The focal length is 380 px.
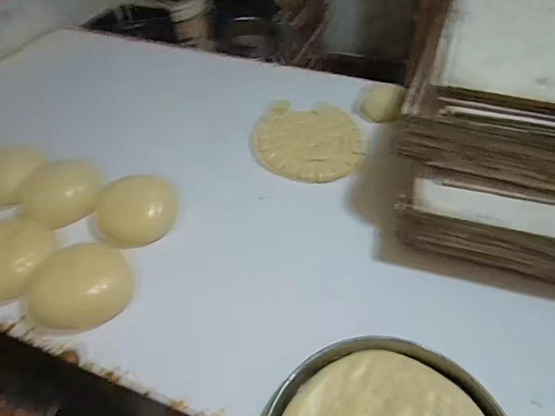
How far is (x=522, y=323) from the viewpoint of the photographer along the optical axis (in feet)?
2.316

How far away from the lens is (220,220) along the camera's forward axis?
830 millimetres

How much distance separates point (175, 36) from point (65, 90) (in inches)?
24.66

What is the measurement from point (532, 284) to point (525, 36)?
17.40 inches

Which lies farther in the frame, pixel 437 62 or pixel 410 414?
pixel 437 62

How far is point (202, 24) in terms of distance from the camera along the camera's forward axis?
1.840 metres

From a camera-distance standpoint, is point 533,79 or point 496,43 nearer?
point 533,79

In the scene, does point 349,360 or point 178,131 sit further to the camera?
point 178,131

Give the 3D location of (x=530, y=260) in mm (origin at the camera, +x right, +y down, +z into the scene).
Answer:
(446, 92, 647)

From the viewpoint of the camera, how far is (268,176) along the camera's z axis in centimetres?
87.6

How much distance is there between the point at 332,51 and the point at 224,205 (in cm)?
181.5

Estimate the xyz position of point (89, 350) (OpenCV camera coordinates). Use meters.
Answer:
(-0.317, 0.242, 0.649)

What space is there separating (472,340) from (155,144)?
1230mm

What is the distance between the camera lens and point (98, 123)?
1.356 m

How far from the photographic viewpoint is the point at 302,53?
1.982 meters

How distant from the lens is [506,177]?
59.5cm

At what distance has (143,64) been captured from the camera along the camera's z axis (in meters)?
1.434

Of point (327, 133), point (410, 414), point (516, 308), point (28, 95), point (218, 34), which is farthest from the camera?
point (218, 34)

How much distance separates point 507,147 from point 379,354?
372 mm

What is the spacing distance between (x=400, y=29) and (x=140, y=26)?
1.292m

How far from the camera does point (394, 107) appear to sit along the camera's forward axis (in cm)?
99.3

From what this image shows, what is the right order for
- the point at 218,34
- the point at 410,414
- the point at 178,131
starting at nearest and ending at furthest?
the point at 410,414 → the point at 178,131 → the point at 218,34

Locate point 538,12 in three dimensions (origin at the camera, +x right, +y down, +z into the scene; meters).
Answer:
(0.459, -0.343, 0.644)
